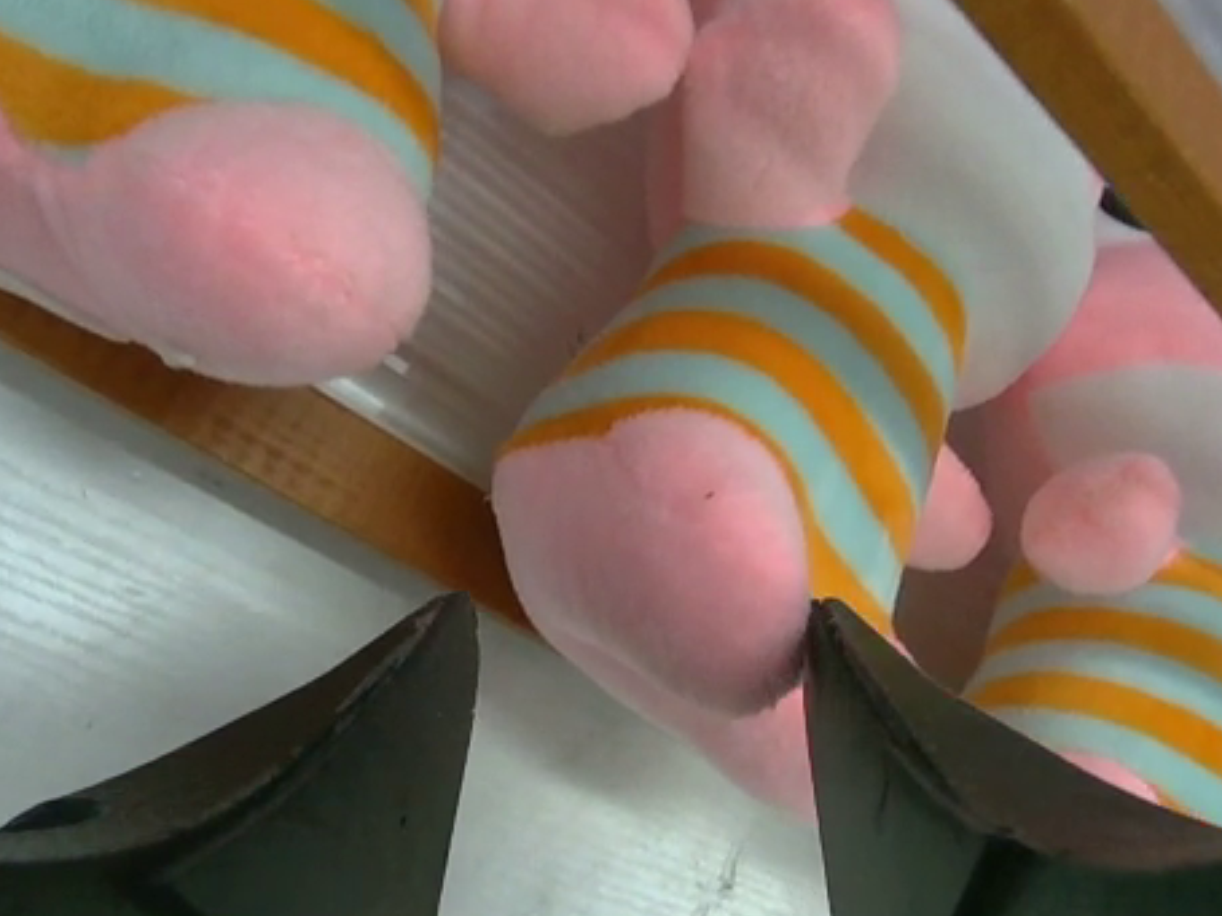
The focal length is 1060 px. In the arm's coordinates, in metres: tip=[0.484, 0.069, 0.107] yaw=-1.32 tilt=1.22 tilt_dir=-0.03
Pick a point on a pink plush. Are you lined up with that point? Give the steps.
Pink plush: at (132, 73)
Going straight down, the gripper lands at: (643, 616)
Offset right in the picture ~ -0.074 m
Offset up in the picture ~ 0.055 m
Picture right, in the arm's axes = (cos(yaw), sin(yaw)) = (cos(-1.32), sin(-1.32)) = (0.248, -0.969)
Picture up, in the arm's axes = (-sin(yaw), cos(yaw)) = (0.969, 0.248)
Move = offset right * picture right + offset up * picture up = -0.074 * (0.248, -0.969) + 0.055 * (0.969, 0.248) = (0.035, 0.085) m
New position = tip + move = (0.484, 0.069) + (0.035, 0.085) = (0.519, 0.154) m
Length of the move = sqrt(0.035**2 + 0.085**2) = 0.092 m
Lined up (within 0.02 m)? 0.092 >= 0.02, so no
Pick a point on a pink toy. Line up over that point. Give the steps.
Pink toy: at (874, 213)
Going straight down, the gripper lands at: (643, 616)
Offset right in the picture ~ 0.042 m
Offset up in the picture ~ 0.074 m
Picture right, in the arm's axes = (cos(yaw), sin(yaw)) = (cos(-1.32), sin(-1.32)) = (0.248, -0.969)
Picture up, in the arm's axes = (-sin(yaw), cos(yaw)) = (0.969, 0.248)
Move = offset right * picture right + offset up * picture up = 0.042 * (0.248, -0.969) + 0.074 * (0.969, 0.248) = (0.082, -0.022) m
New position = tip + move = (0.484, 0.069) + (0.082, -0.022) = (0.566, 0.047) m
Length of the move = sqrt(0.082**2 + (-0.022)**2) = 0.085 m
Already lined up (within 0.02 m)? 0.085 >= 0.02, so no
